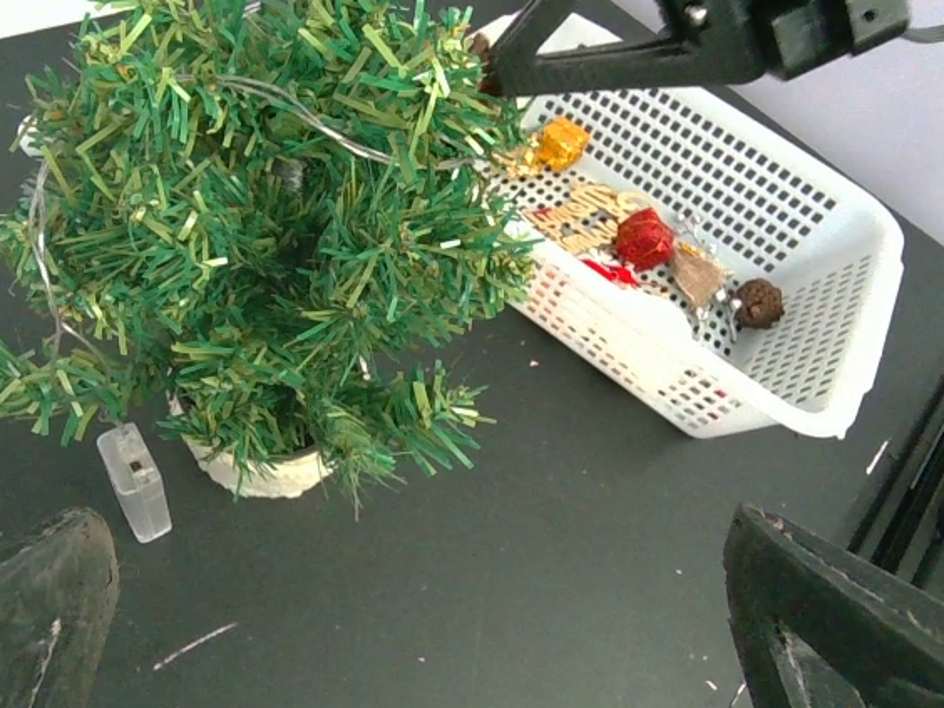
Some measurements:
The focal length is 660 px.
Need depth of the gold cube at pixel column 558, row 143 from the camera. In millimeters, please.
Roughly 570 mm from the viewpoint.
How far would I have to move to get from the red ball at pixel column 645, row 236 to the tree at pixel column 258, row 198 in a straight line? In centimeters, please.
That's roughly 38.4 cm.
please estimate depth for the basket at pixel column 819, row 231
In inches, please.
Estimated at 20.3 in.
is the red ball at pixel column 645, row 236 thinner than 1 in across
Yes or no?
No
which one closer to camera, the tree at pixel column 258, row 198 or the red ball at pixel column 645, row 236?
The closer one is the tree.
